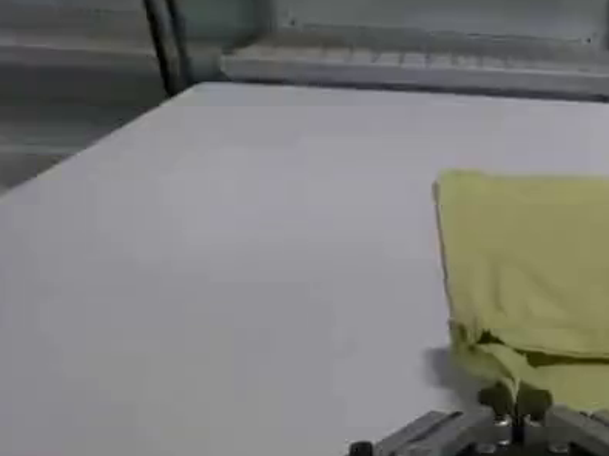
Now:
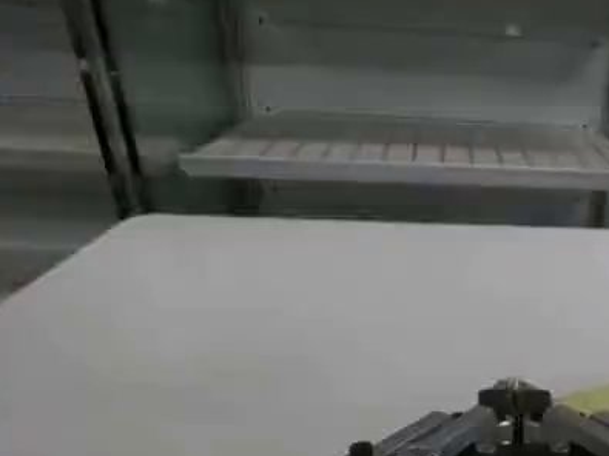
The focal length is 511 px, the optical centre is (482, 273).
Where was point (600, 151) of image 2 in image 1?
[602, 62]
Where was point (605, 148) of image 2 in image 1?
[606, 59]
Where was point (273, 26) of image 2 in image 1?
out of view
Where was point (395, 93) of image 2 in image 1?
[410, 7]
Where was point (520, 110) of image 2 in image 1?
[528, 24]
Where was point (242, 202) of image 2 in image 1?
hidden
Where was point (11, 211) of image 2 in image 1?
[67, 120]
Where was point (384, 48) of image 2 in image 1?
out of view
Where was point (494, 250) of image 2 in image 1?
[490, 110]
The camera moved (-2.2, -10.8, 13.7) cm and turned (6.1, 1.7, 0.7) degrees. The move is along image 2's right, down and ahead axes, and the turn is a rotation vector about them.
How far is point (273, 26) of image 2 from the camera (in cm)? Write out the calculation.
Match in image 1: out of view, so can't triangulate
Estimated depth ≈ 115.0 cm
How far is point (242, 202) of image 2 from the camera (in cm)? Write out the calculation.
Match in image 1: hidden, so can't triangulate
Estimated depth ≈ 124.3 cm
